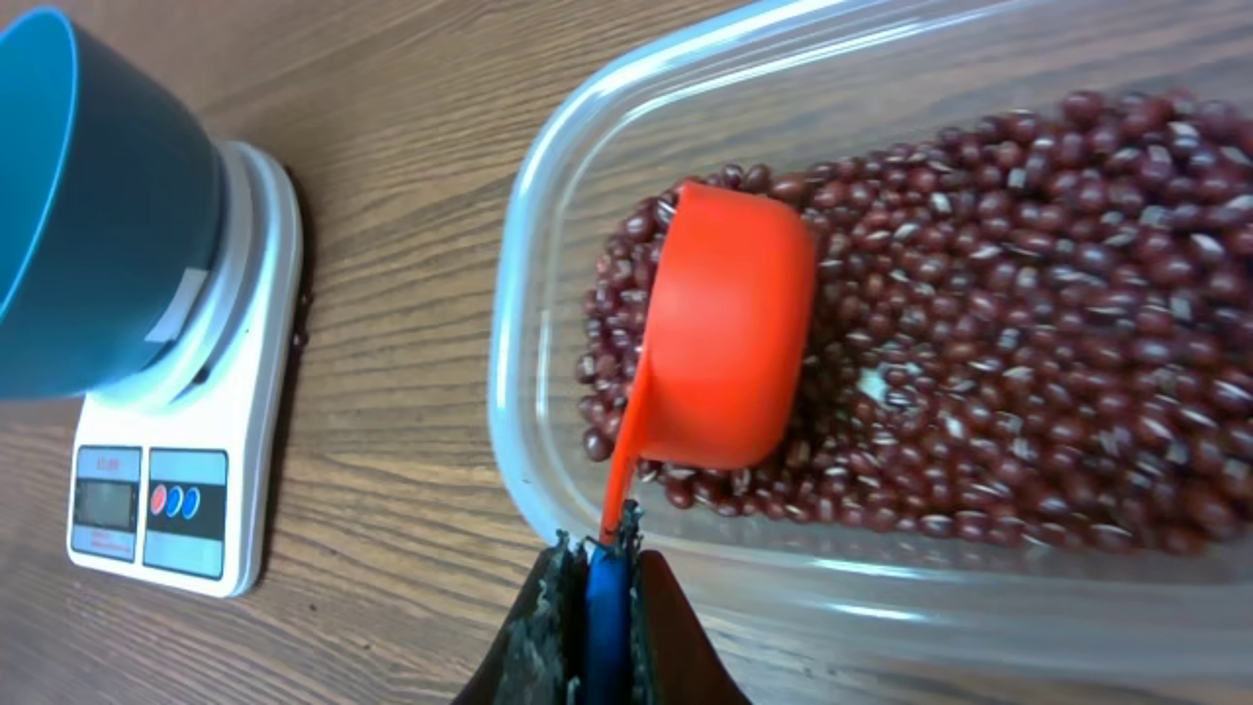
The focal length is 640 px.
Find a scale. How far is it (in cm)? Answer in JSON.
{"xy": [177, 427], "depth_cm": 29.4}
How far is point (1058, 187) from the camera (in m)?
0.130
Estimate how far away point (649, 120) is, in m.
0.148
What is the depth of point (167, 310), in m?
0.259
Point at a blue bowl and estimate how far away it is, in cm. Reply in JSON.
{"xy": [110, 169], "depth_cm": 22.6}
